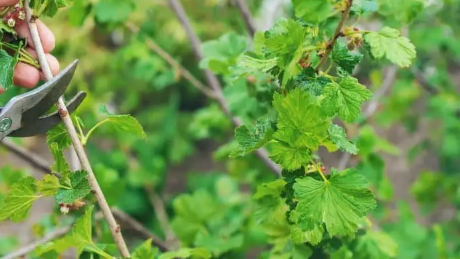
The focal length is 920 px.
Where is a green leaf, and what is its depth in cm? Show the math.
Pixel: (334, 202)
Endpoints: (296, 205), (374, 199)
Size in the image = sqrt((374 - 296)^2 + (205 - 199)^2) = 78 px
True size: about 5.0 cm
Depth = focal length * true size / size in the image = 920 * 5.0 / 78 = 59.0 cm
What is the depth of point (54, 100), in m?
0.640
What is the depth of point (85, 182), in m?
0.617
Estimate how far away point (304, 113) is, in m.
0.583
